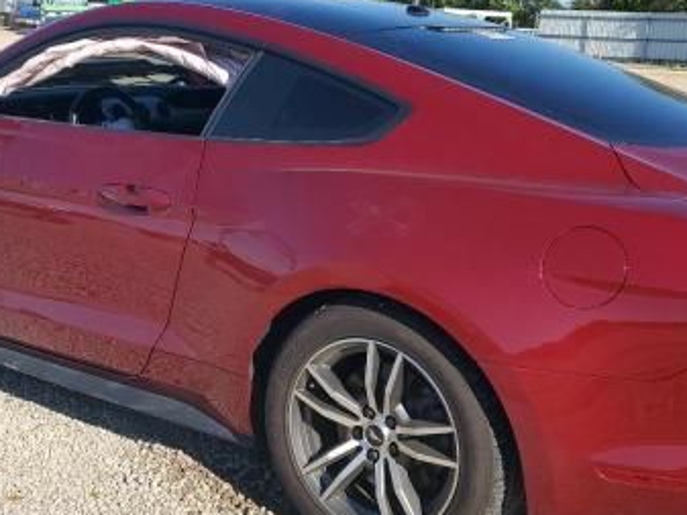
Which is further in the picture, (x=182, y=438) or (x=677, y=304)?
(x=182, y=438)

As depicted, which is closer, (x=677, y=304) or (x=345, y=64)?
(x=677, y=304)

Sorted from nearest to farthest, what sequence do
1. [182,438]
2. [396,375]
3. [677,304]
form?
[677,304]
[396,375]
[182,438]

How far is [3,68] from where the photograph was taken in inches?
145

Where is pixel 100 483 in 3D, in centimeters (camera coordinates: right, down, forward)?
(-78, 73, 327)

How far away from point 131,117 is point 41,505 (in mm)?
1451

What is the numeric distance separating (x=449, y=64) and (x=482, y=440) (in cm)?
109

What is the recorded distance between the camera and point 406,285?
2573mm

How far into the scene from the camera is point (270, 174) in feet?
9.47

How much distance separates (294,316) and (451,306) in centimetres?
56

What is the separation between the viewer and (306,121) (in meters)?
2.93

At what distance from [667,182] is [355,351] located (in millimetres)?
919

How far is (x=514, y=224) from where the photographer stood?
246 centimetres

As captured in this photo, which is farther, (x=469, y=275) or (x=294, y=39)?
(x=294, y=39)

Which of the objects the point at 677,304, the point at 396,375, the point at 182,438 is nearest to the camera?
the point at 677,304

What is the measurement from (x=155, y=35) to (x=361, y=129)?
0.95 metres

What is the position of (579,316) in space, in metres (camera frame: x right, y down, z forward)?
(0.54, 0.14, 2.34)

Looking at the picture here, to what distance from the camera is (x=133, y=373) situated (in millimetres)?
3250

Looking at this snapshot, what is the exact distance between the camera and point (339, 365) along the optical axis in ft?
9.34

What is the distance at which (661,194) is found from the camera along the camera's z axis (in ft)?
7.78

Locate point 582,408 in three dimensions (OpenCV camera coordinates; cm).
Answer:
(56, 35, 238)

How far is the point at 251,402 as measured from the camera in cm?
303

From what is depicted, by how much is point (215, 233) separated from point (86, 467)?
101 cm
